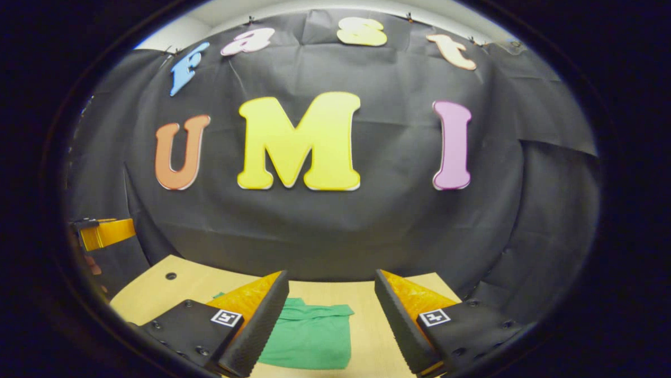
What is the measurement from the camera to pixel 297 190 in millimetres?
479

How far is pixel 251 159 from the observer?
0.47m

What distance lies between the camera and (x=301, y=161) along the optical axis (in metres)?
0.47

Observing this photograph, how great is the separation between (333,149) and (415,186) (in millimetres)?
251

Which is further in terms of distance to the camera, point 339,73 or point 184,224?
point 184,224

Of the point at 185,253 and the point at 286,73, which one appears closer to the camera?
the point at 286,73

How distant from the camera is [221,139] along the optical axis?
0.46m

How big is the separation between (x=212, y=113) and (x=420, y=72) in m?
0.71

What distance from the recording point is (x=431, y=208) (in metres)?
0.47

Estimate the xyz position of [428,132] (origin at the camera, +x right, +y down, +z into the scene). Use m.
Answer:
(0.264, -0.184, 0.438)

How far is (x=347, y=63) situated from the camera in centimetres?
43.6

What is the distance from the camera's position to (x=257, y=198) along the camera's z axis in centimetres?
48.0

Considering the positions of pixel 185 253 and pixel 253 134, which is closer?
pixel 253 134

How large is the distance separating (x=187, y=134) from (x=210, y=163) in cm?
18.6

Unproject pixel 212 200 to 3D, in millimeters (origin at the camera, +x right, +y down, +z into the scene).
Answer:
(-389, 37, 476)

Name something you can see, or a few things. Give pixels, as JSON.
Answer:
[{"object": "shirt", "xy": [309, 337]}]

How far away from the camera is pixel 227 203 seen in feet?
1.57

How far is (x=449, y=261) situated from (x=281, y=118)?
779mm
